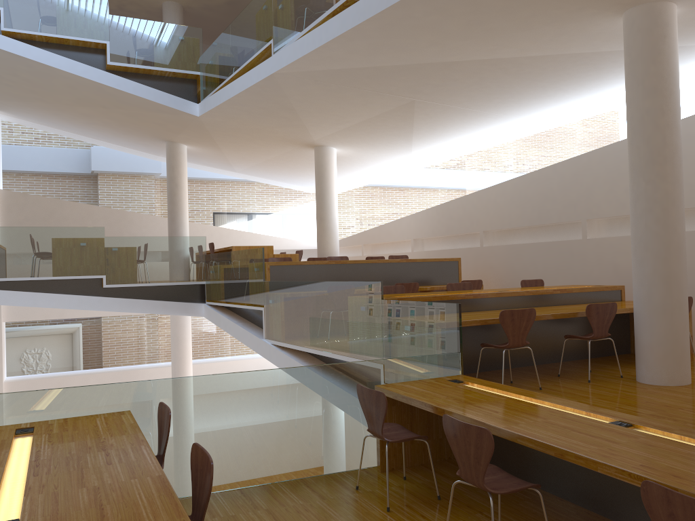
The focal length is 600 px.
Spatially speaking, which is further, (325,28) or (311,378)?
(325,28)

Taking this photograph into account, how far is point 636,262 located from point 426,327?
77.3 inches

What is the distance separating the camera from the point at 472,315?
5524 mm

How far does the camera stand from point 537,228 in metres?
9.27

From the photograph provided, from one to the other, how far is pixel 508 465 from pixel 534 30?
4.08 meters

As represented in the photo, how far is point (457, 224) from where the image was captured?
10758 mm

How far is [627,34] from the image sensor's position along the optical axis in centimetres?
529

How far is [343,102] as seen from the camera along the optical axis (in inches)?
338

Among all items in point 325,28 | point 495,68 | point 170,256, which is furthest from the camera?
point 170,256

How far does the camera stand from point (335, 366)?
4.25 m

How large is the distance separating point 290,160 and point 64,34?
5.05 metres

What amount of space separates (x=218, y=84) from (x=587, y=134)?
555 centimetres

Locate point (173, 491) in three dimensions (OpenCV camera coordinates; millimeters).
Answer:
(-665, 883, 2299)

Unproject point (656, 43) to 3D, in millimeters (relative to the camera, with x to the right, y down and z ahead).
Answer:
(2625, -1847, 5111)

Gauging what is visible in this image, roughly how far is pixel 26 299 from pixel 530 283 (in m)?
7.32

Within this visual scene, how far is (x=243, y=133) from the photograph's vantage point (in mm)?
11186

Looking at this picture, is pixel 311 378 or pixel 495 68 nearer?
pixel 311 378

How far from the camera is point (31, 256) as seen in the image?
9.11 m

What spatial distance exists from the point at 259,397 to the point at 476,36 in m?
4.18

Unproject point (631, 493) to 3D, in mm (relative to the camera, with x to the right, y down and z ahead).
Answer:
(1518, 1246, 3218)

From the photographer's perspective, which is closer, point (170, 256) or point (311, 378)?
point (311, 378)

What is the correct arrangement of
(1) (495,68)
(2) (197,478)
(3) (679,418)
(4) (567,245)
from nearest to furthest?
(2) (197,478)
(3) (679,418)
(1) (495,68)
(4) (567,245)

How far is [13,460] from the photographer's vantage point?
2831 mm
